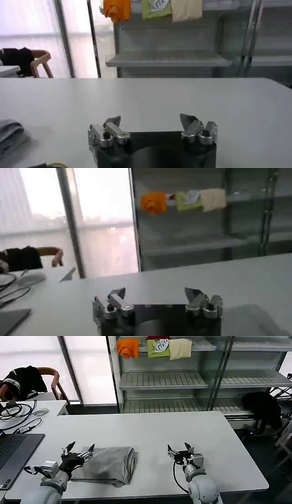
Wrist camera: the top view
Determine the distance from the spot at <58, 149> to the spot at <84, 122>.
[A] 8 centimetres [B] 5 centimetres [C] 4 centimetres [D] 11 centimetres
[A]
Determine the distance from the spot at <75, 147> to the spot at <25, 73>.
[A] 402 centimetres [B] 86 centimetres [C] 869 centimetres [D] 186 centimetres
[D]
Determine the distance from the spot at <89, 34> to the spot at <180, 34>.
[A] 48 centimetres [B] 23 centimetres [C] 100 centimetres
[C]
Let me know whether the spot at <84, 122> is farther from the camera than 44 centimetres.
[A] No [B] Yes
[A]
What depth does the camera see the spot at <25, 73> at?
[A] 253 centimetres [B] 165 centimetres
[B]
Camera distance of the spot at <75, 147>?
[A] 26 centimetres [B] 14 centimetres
[A]
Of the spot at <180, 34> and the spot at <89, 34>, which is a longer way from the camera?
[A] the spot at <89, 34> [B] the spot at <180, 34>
[A]
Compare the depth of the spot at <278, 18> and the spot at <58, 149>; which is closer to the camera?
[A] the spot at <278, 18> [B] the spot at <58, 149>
[B]
